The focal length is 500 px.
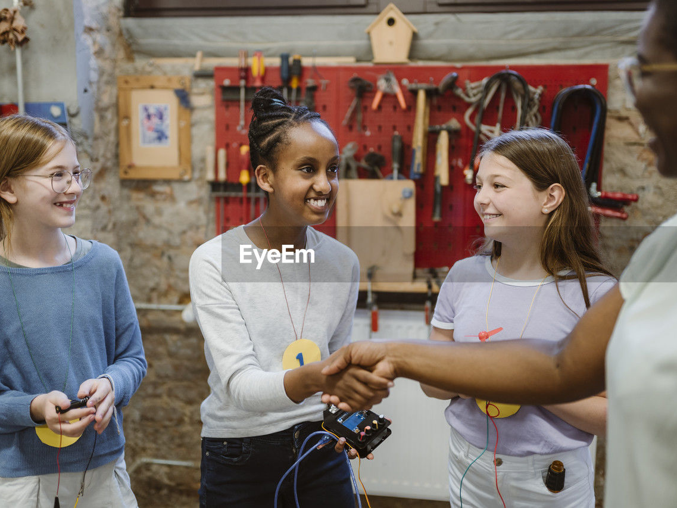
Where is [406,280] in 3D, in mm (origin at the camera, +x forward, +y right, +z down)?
(2713, 366, 145)

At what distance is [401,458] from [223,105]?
2190 mm

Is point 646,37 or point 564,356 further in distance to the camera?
point 564,356

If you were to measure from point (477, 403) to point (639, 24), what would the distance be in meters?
2.41

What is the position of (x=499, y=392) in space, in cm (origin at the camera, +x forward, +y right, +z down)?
(104, 33, 29)

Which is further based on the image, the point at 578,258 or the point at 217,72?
the point at 217,72

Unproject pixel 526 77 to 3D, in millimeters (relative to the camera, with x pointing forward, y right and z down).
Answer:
(2681, 999, -941)

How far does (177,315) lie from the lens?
3073 millimetres

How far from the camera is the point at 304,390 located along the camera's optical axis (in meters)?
1.32

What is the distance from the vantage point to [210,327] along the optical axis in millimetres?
1419

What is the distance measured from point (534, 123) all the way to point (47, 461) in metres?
2.51

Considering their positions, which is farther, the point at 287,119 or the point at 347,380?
the point at 287,119

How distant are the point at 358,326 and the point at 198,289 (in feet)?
4.77

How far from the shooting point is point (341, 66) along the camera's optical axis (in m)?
2.75

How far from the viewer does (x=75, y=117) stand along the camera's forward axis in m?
2.62

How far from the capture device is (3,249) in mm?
1445

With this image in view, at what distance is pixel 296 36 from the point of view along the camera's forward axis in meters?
2.91

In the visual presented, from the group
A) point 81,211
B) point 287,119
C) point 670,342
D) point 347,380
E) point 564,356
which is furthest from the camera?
point 81,211

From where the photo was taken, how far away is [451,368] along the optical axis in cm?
110

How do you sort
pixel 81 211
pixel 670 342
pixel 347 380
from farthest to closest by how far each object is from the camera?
1. pixel 81 211
2. pixel 347 380
3. pixel 670 342

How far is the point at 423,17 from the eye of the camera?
2.82m

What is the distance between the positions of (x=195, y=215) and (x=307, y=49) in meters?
1.17

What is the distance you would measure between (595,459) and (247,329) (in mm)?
2172
